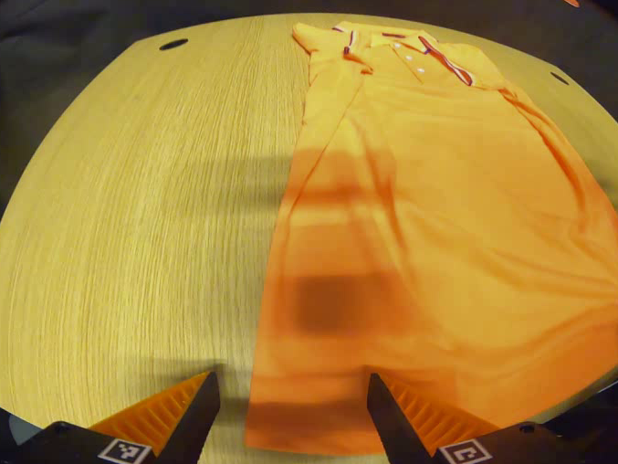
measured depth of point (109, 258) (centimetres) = 19.5
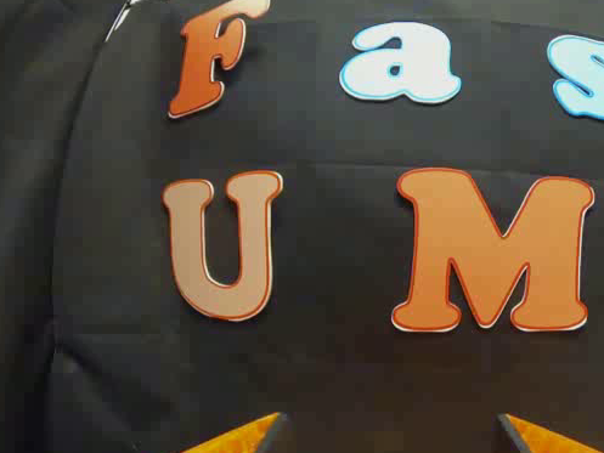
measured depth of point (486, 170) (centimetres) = 69.4
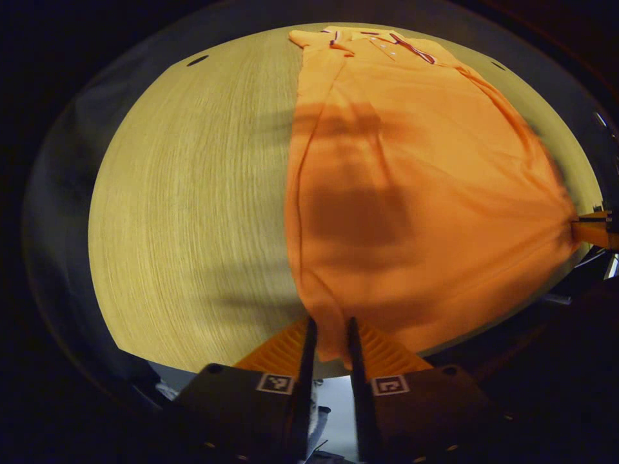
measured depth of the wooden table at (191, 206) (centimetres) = 16.6
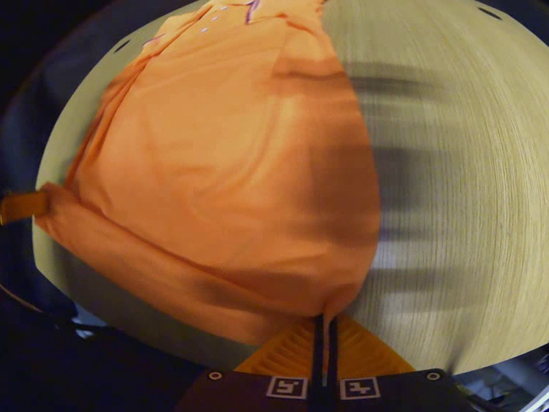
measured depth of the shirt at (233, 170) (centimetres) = 14.3
